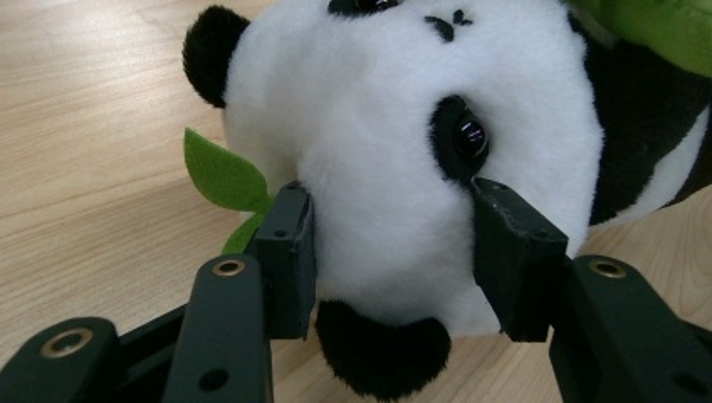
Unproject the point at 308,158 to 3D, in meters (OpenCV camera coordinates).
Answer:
(-0.012, -0.011, 0.090)

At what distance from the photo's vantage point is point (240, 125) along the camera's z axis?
106mm

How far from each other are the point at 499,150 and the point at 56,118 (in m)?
0.189

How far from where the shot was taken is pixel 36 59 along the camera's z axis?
18.0 cm

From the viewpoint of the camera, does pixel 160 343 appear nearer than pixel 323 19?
Yes

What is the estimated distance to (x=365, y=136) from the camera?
0.085m

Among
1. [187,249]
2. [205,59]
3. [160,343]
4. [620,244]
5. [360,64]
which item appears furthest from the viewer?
[620,244]

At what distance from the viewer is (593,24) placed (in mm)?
102

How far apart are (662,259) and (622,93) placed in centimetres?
17.9

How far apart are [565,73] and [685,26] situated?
28 mm

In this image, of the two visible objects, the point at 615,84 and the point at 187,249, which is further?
the point at 187,249

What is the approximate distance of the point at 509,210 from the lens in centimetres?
7.4

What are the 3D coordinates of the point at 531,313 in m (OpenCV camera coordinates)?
(0.033, 0.021, 0.069)

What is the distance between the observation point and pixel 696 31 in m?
0.087

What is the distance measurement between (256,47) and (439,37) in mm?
52

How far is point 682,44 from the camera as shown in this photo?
89 millimetres

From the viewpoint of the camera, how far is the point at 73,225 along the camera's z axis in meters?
0.140

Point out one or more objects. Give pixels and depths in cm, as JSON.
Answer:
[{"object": "panda", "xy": [395, 143], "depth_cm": 8.4}]
